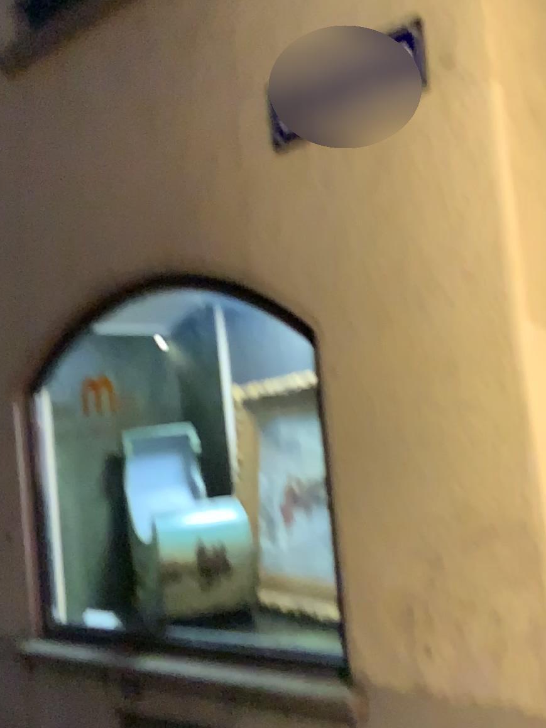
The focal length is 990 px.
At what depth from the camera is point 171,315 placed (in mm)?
3935

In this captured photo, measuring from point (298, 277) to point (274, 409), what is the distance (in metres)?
1.32

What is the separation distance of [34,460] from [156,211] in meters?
1.44

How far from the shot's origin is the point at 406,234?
2.84 m

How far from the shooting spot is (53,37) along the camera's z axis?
4172 mm

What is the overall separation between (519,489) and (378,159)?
3.43 ft

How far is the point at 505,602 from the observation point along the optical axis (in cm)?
262

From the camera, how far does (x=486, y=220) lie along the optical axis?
2.60m

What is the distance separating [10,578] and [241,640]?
1.53 m

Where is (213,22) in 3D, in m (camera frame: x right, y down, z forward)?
(-0.21, -1.18, 3.44)

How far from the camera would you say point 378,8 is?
289cm

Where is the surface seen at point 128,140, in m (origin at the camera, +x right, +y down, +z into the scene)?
(-0.56, -0.86, 3.85)

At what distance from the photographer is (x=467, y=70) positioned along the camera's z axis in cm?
267

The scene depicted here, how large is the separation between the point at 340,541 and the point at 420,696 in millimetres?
508

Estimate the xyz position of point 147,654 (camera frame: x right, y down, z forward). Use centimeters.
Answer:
(-48, 111, 383)

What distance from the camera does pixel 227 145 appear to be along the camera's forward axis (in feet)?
11.1

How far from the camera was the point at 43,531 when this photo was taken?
4564 millimetres
